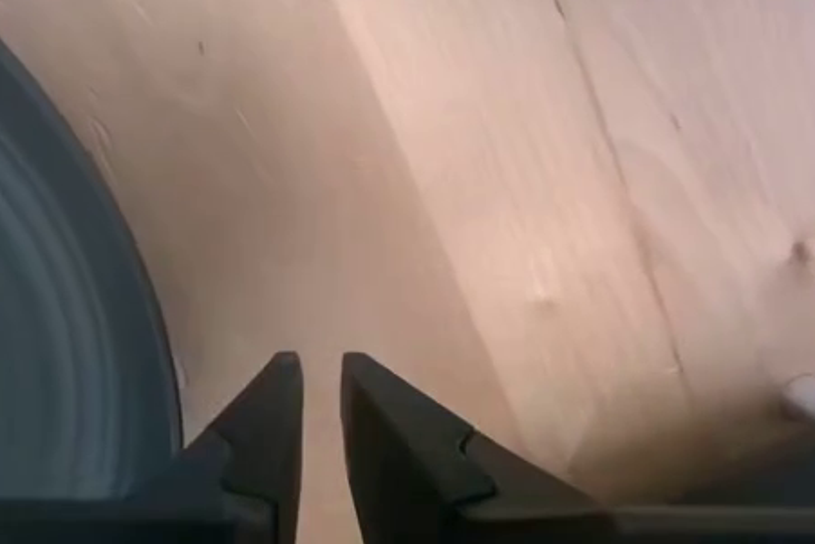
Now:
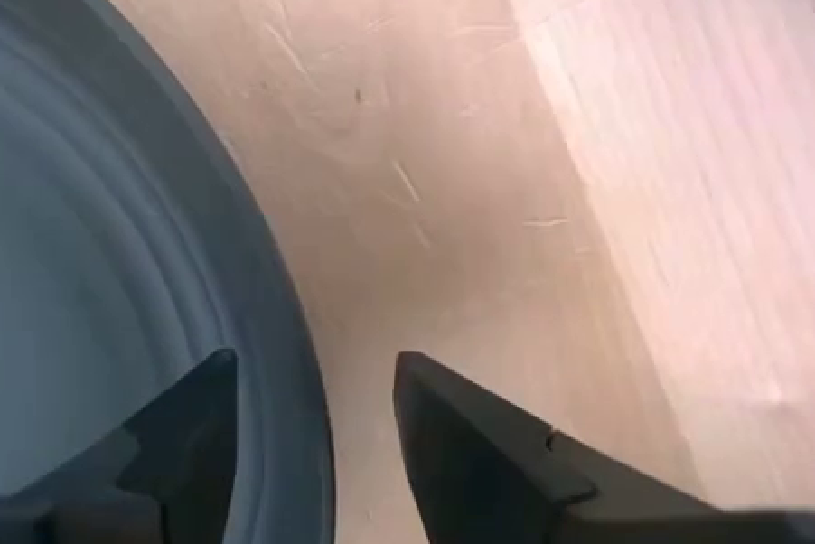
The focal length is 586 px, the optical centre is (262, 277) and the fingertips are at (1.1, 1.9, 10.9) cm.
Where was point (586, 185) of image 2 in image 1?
[394, 129]
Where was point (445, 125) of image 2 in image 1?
[276, 75]
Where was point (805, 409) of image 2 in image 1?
[562, 303]
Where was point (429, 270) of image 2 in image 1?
[268, 202]
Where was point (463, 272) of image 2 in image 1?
[296, 203]
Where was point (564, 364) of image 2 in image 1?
[384, 276]
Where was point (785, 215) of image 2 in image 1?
[540, 152]
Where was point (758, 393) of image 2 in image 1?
[529, 291]
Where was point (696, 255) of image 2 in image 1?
[480, 185]
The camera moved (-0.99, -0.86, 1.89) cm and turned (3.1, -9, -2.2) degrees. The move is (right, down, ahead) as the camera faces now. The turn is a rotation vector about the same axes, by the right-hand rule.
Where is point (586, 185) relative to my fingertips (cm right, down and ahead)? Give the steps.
In image 1: (394, 129)
Lens distortion: small
Corrected for the turn = (394, 129) rotated by (-3.1, 9, 2.2) degrees = (498, 163)
Parallax in x = 498 - 586 = -88 px
Pixels from centre = 498 - 262 = 236 px
Depth = (focal length · move right - pixels from centre · move ahead) / parallax = (586 · (-0.99) - 236 · 1.89) / (-88) = (-580.14 - 446.04) / (-88) = -1026.18 / (-88) = 11.7 cm
Right of the camera = (x - centre x) · depth / focal length = (586 - 262) · 11.7 / 586 = 6.5 cm
Down from the camera = (y - centre y) · depth / focal length = (185 - 277) · 11.7 / 586 = -1.8 cm
Offset = (right, down, depth) - fingertips = (6.5, -1.8, 11.7) - (1.1, 1.9, 10.9) = (5.4, -3.7, 0.8) cm
Between the fingers? no
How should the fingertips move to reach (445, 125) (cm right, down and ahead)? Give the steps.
In image 1: (276, 75)
Lens distortion: small
Corrected for the turn = (276, 75) rotated by (-3.1, 9, 2.2) degrees = (375, 109)
Parallax in x = 375 - 445 = -70 px
Pixels from centre = 375 - 262 = 113 px
Depth = (focal length · move right - pixels from centre · move ahead) / parallax = (586 · (-0.99) - 113 · 1.89) / (-70) = (-580.14 - 213.57) / (-70) = -793.71 / (-70) = 11.3 cm
Right of the camera = (x - centre x) · depth / focal length = (445 - 262) · 11.3 / 586 = 3.5 cm
Down from the camera = (y - centre y) · depth / focal length = (125 - 277) · 11.3 / 586 = -2.9 cm
Offset = (right, down, depth) - fingertips = (3.5, -2.9, 11.3) - (1.1, 1.9, 10.9) = (2.4, -4.8, 0.4) cm
Between the fingers? no
